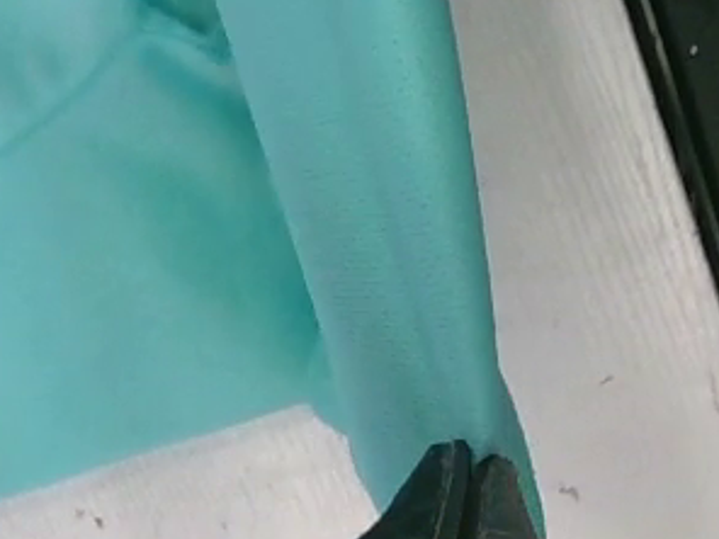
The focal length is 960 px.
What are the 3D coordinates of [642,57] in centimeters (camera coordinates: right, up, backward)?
(8.6, 6.5, -28.8)

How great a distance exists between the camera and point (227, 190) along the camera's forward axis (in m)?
0.302

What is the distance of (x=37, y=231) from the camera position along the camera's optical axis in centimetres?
31.0

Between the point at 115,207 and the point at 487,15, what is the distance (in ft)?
0.415

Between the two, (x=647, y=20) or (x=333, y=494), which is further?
(x=333, y=494)

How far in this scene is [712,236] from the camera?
11.41 inches

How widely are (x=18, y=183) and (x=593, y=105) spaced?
0.578 ft

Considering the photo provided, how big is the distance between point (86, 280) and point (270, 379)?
64 millimetres

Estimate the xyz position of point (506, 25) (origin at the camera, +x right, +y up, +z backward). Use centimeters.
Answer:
(4.5, 7.3, -29.2)

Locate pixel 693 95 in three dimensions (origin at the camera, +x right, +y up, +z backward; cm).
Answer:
(10.2, 5.3, -28.6)

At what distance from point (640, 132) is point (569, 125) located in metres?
0.022

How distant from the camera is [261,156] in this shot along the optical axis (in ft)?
0.982

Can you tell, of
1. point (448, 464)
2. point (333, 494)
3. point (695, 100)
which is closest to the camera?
point (448, 464)

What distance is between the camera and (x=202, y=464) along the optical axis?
1.031 feet

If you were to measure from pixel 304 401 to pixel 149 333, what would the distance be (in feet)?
0.171

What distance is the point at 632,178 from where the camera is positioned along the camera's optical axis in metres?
0.291

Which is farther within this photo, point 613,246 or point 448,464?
point 613,246

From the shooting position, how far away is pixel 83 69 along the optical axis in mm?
302

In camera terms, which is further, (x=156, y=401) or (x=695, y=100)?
(x=156, y=401)

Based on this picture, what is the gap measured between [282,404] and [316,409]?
0.035 feet

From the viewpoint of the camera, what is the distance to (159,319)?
0.307 metres

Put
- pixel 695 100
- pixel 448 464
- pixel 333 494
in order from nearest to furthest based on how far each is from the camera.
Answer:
1. pixel 448 464
2. pixel 695 100
3. pixel 333 494

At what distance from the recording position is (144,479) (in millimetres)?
317
